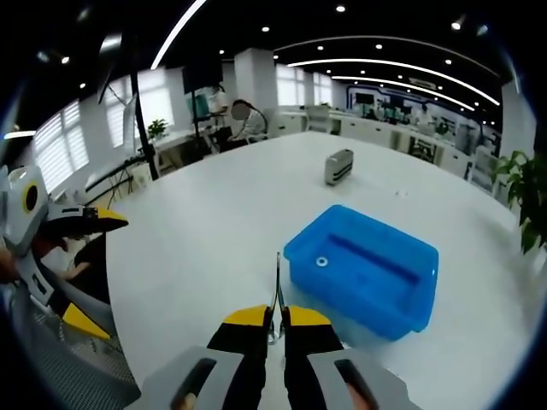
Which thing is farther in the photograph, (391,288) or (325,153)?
(325,153)

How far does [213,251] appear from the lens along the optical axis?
264 mm

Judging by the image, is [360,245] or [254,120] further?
[254,120]

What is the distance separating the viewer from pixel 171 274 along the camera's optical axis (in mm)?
226

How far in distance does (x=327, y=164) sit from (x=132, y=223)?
0.50m

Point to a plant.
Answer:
(523,192)

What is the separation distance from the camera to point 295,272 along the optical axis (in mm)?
192

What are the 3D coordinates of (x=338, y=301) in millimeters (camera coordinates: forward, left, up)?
(167, -65, -87)

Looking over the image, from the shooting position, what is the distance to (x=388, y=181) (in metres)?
0.44

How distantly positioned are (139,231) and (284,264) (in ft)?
1.04

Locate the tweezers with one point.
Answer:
(278, 286)

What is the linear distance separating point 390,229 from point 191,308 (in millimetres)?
270

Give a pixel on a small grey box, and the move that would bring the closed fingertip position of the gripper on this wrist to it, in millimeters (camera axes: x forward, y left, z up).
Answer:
(339, 166), offset (272, -147, 185)

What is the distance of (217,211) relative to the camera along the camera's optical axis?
0.35 metres

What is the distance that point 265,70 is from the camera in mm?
3133

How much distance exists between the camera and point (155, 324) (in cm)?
15.9

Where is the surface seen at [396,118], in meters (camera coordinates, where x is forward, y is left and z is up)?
(3.708, -3.426, 2.867)

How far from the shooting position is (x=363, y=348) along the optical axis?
0.441ft

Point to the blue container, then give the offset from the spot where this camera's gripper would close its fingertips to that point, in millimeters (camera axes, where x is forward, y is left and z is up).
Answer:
[385, 308], offset (-2, -92, -17)

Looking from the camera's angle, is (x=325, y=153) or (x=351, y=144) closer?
(x=325, y=153)

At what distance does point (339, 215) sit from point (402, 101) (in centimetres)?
573.1
